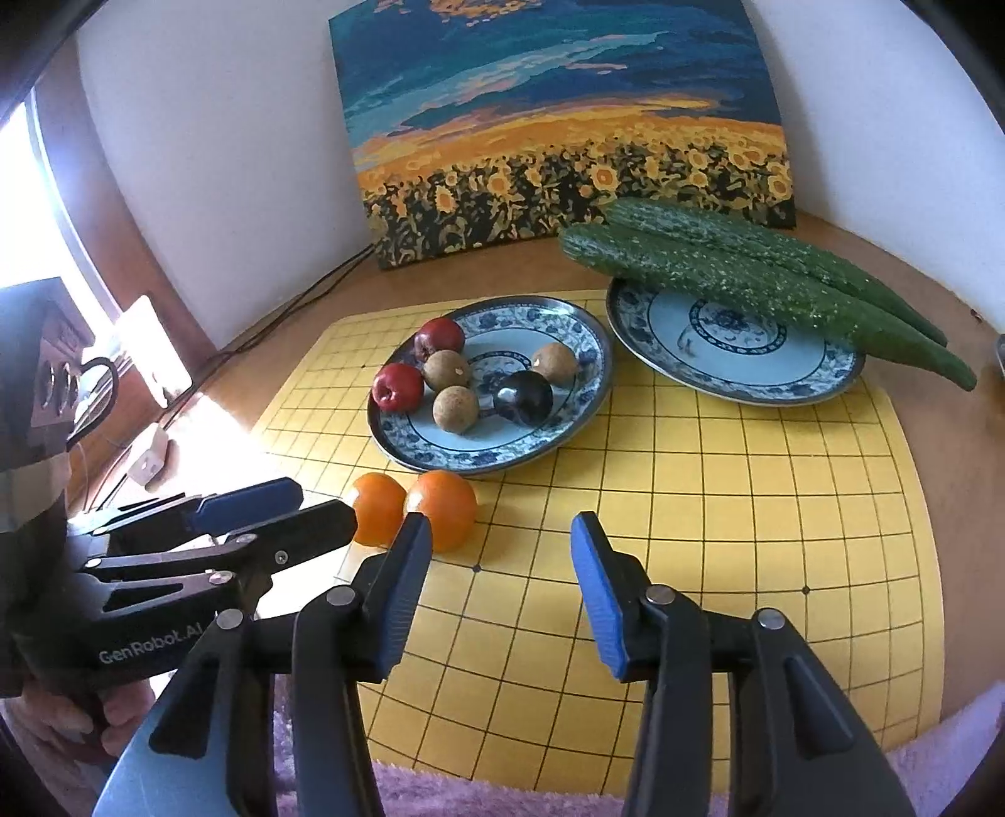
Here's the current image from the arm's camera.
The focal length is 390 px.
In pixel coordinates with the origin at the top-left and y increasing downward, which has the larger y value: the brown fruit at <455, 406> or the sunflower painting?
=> the brown fruit
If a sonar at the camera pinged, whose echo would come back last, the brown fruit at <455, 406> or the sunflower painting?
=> the sunflower painting
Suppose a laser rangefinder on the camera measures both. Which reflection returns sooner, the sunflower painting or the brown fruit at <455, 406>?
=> the brown fruit
